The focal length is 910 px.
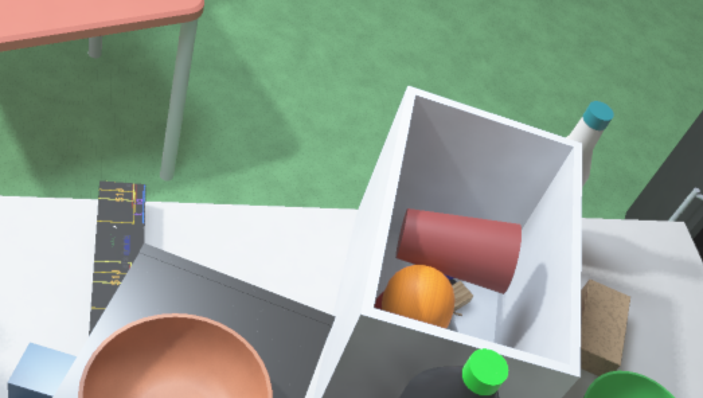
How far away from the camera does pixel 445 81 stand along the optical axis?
2390 mm

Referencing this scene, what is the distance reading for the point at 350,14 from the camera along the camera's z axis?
246.6 centimetres

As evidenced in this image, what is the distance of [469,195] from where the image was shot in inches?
41.52

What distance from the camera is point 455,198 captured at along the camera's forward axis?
1062 mm

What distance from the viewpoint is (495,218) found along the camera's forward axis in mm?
1075

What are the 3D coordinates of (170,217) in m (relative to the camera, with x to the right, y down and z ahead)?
(-0.205, 0.021, 1.057)

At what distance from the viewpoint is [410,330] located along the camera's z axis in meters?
0.769

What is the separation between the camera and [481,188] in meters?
1.043

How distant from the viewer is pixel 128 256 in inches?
38.08

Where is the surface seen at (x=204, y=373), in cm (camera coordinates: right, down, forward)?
(-11.1, 13.3, 70.5)

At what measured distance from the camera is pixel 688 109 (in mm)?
2593

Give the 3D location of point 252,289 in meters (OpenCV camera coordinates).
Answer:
(-0.083, 0.076, 0.772)
